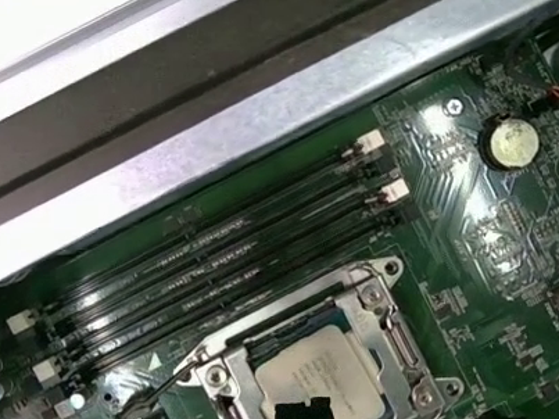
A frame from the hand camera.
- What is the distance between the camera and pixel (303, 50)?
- approximately 7.2 centimeters
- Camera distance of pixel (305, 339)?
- approximately 21.5 centimeters
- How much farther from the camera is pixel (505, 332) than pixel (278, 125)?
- approximately 15.4 centimeters
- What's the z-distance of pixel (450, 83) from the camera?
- approximately 22.4 centimeters
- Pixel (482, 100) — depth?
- approximately 22.5 centimeters
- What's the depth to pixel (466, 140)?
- approximately 22.5 centimeters
